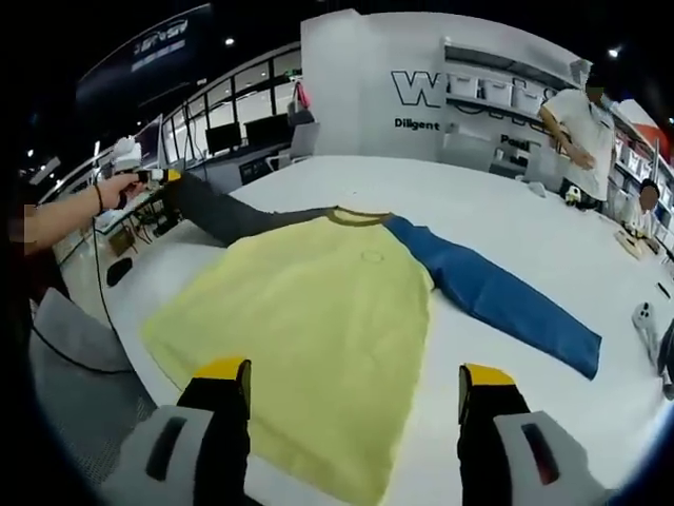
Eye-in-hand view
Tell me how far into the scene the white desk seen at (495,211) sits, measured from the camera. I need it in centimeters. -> about 47 cm
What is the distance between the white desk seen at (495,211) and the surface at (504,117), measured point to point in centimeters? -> about 237 cm
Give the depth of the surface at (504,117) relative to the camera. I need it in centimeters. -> about 164 cm
